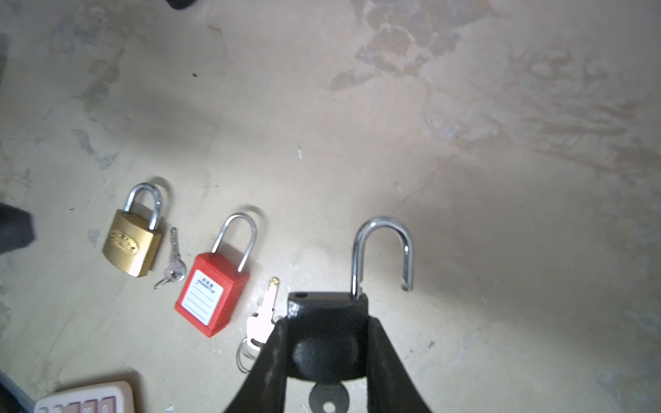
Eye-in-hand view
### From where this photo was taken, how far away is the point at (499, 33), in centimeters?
approx. 15.4 cm

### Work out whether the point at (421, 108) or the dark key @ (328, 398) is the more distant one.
the point at (421, 108)

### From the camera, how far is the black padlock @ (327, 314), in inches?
approx. 3.4 in

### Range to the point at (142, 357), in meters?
approx. 0.209 m

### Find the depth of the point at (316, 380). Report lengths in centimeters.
approx. 8.6 cm

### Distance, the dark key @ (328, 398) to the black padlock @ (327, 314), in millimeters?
approx. 32 mm

